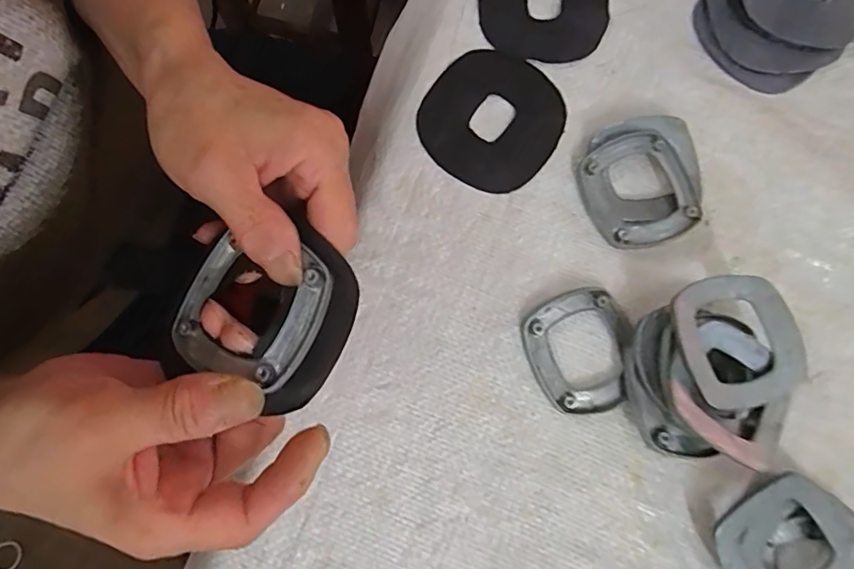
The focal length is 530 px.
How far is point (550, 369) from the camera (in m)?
0.275
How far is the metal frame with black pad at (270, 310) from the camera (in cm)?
21.0
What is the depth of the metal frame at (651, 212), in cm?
29.6
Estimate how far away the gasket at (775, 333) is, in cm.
26.0
